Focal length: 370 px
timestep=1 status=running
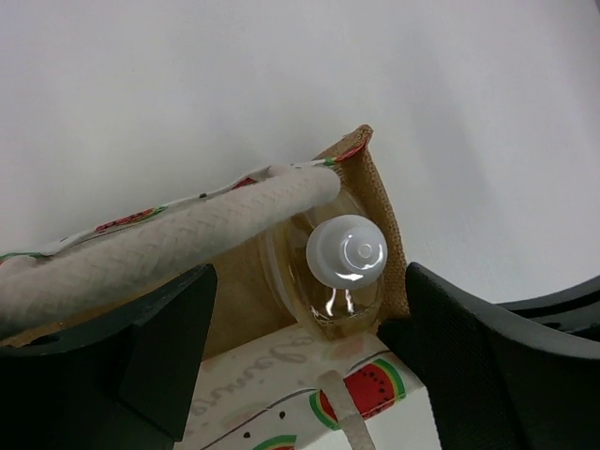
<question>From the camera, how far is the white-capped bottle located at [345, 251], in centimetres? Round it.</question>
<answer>Roughly 14 centimeters.</answer>
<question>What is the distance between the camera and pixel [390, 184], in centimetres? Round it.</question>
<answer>Roughly 34 centimeters.</answer>
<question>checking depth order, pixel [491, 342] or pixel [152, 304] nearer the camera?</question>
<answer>Pixel [491, 342].</answer>
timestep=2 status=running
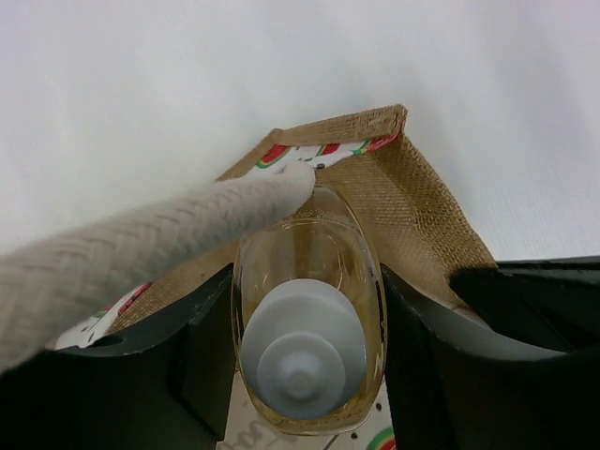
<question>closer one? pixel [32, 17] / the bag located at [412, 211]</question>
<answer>The bag located at [412, 211].</answer>
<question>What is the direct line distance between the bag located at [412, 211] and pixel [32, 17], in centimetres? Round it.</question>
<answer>Roughly 39 centimeters.</answer>
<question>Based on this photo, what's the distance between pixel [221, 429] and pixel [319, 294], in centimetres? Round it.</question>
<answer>Roughly 6 centimeters.</answer>
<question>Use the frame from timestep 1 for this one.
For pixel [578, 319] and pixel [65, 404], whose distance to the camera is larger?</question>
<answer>Pixel [578, 319].</answer>
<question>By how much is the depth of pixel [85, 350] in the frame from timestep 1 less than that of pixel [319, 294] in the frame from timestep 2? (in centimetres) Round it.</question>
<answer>2 centimeters.</answer>
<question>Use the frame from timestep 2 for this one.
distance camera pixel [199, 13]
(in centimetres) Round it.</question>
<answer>Roughly 33 centimeters.</answer>
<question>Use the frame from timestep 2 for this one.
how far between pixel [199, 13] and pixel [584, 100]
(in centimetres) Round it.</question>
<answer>Roughly 35 centimeters.</answer>
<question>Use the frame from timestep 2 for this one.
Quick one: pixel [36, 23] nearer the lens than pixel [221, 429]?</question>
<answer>No.</answer>
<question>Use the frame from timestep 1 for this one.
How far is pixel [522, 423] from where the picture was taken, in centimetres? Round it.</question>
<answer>Roughly 7 centimeters.</answer>
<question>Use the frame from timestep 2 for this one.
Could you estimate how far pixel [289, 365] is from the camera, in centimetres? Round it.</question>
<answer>Roughly 8 centimeters.</answer>
